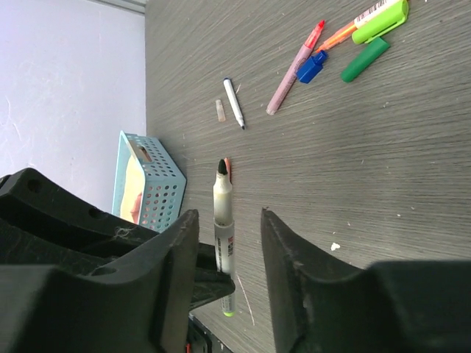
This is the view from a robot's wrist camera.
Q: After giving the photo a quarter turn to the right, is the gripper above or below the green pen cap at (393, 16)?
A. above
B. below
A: A
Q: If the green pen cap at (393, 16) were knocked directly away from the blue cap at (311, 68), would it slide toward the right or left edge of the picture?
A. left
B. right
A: B
